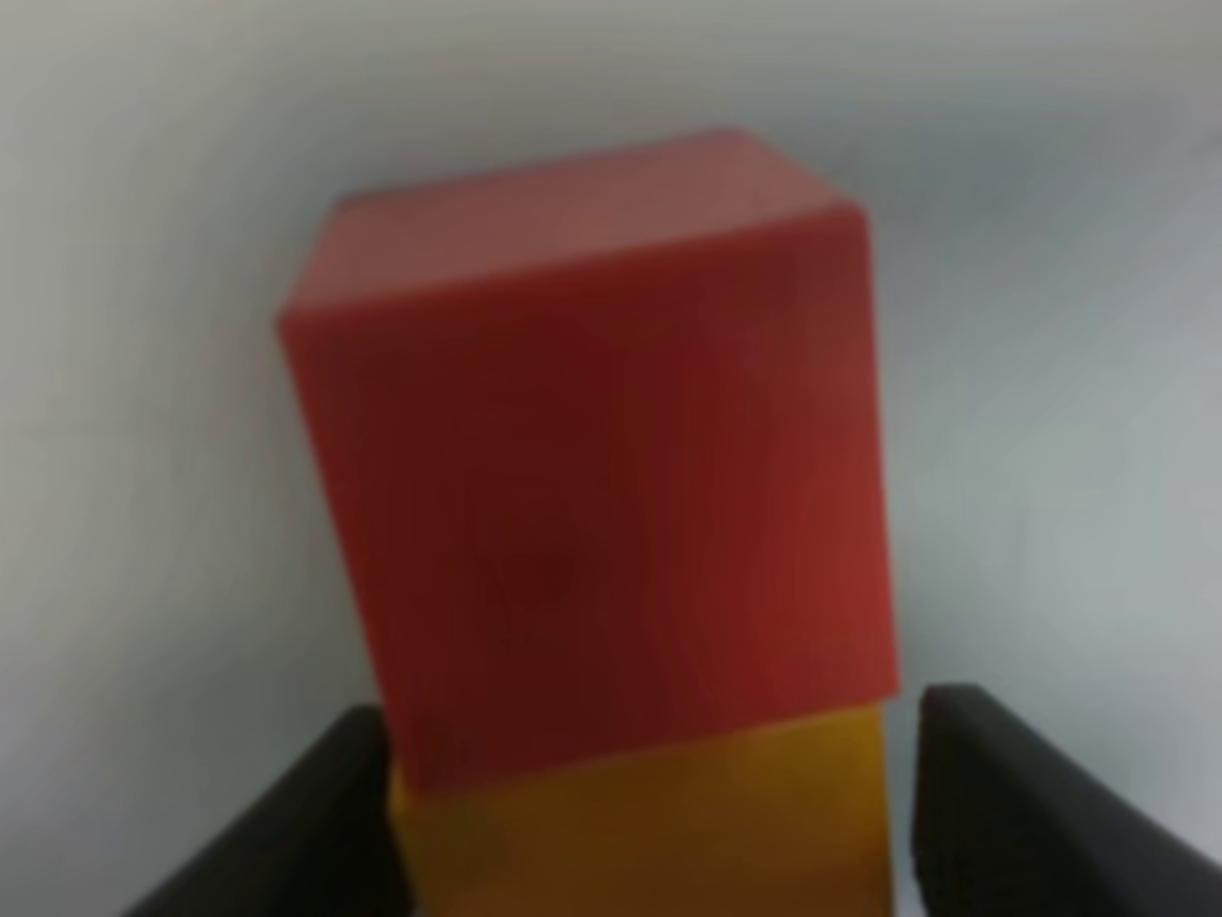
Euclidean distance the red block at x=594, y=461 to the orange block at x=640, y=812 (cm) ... 3.7
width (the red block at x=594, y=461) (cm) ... 4.2
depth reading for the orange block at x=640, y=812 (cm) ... 10.4
